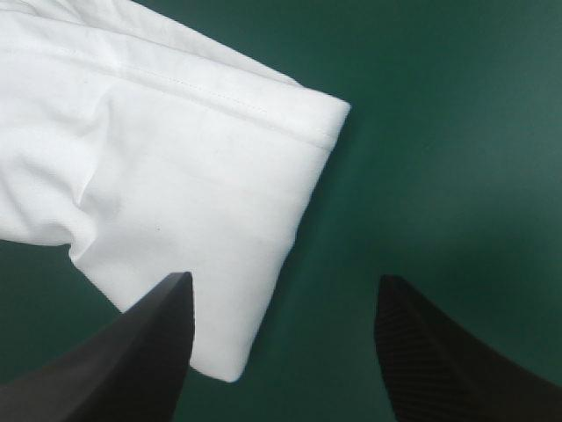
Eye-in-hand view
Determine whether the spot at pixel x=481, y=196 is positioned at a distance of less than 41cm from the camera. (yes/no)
yes
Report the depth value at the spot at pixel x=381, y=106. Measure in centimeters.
20.1cm
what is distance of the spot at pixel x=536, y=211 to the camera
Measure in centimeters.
16.9cm
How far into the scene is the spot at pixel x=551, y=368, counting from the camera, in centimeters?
16.4cm
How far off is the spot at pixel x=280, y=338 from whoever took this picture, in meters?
0.220m
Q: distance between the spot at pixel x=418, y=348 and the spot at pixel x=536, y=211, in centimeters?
10.8cm
